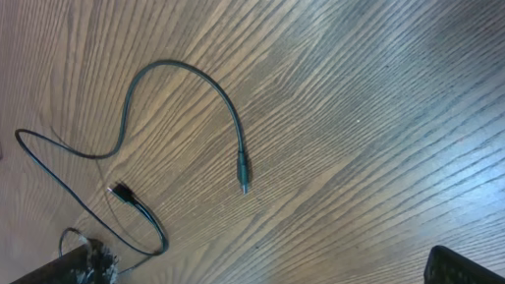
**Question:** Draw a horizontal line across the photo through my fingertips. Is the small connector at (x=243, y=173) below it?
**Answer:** No

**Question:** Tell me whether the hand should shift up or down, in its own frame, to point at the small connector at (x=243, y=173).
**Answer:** Down

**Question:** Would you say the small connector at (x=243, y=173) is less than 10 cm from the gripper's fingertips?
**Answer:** No

